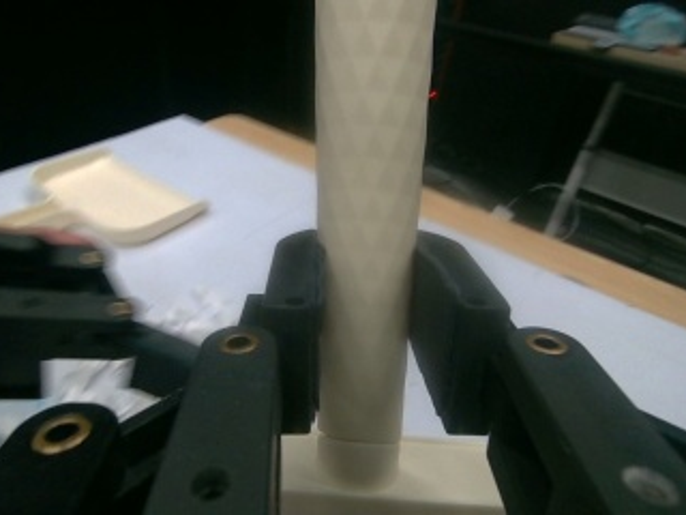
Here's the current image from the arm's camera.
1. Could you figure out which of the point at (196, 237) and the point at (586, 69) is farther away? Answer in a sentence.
The farther one is the point at (586, 69).
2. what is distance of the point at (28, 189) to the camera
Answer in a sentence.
I'd say 0.442 m.
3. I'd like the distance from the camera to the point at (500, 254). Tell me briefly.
About 0.458 m.
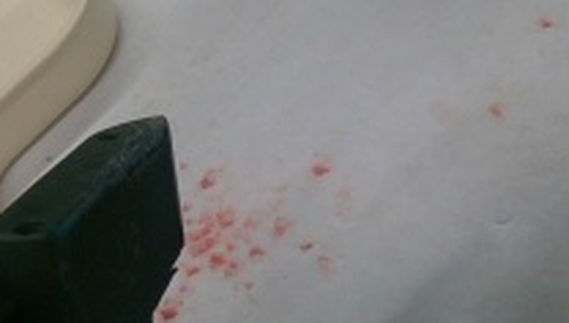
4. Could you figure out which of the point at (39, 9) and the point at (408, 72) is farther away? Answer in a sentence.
The farther one is the point at (39, 9).
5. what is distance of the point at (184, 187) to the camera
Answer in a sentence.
I'd say 0.164 m.
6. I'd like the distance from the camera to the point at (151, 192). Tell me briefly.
About 0.096 m.
